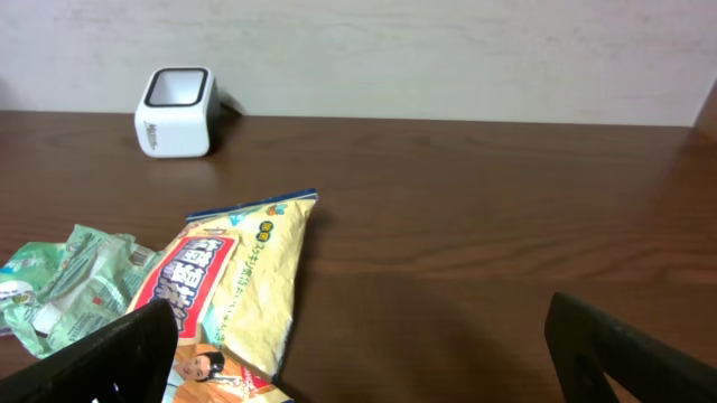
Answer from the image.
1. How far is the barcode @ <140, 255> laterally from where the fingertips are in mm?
left by 176 mm
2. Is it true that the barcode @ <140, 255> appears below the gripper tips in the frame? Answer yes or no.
no
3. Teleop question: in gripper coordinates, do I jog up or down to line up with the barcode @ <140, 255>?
down
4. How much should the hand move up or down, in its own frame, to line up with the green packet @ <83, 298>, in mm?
down by 87 mm
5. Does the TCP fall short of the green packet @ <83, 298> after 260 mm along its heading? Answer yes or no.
no
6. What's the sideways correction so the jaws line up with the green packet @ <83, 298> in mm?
left by 181 mm
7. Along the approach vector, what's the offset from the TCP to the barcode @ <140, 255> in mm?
approx. 175 mm
